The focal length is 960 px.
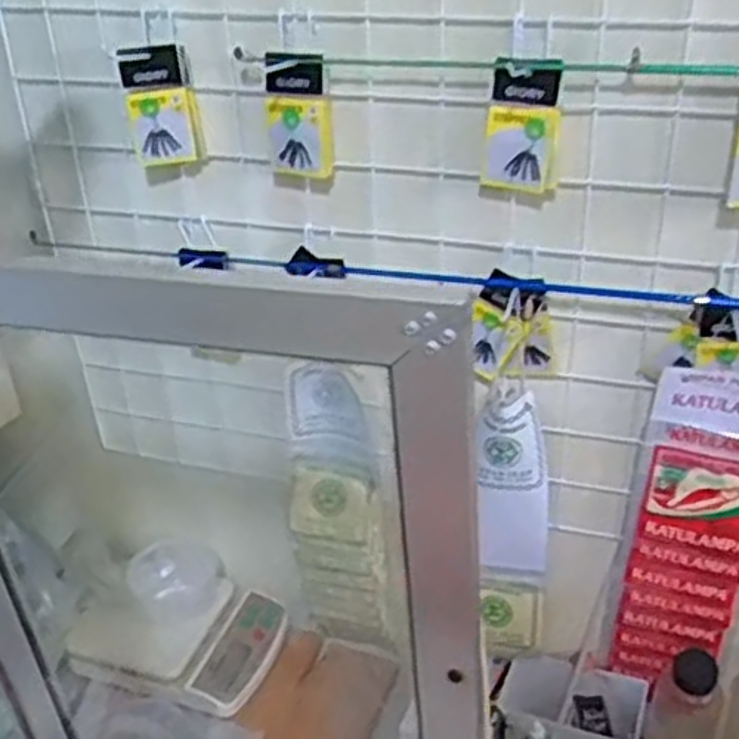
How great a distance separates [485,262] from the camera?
0.800 m

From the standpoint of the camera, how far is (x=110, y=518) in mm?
1108

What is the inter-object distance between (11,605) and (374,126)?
454 mm

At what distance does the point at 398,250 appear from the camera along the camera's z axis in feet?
2.667

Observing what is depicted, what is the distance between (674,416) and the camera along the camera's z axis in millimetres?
803

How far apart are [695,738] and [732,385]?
0.425 meters

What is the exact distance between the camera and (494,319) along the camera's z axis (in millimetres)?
803

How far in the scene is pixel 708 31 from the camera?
2.151ft

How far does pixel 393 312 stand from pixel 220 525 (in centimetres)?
76.5

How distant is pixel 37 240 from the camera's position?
36.10 inches

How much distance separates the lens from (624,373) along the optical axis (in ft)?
2.645

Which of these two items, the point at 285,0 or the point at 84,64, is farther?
the point at 84,64

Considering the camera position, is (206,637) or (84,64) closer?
(84,64)

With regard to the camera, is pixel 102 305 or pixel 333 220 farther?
pixel 333 220

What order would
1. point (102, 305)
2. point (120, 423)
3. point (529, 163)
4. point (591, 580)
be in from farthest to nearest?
point (120, 423) → point (591, 580) → point (529, 163) → point (102, 305)

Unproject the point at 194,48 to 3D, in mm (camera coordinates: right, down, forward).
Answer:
(-141, -257, 784)

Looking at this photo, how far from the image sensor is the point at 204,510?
3.490ft

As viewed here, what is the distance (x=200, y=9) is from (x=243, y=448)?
42.3cm

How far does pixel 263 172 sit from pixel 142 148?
102 millimetres

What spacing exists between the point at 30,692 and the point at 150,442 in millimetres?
476

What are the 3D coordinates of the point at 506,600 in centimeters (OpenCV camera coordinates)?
(13.7, 23.3, 95.8)

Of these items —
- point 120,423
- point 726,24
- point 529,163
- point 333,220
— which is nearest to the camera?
point 726,24

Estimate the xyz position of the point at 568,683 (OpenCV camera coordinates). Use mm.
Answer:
(207, 327, 987)
